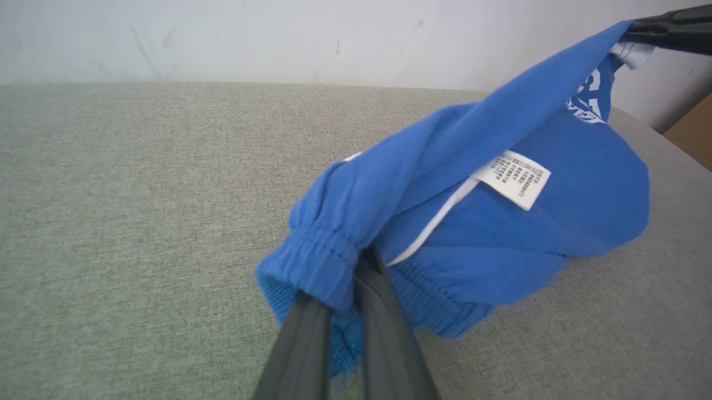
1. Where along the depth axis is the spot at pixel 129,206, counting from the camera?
About 15.9 cm from the camera.
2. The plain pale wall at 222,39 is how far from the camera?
Close to 35.6 cm.
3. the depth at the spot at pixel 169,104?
Roughly 23.8 cm from the viewpoint.
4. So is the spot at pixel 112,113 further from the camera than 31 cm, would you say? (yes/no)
No
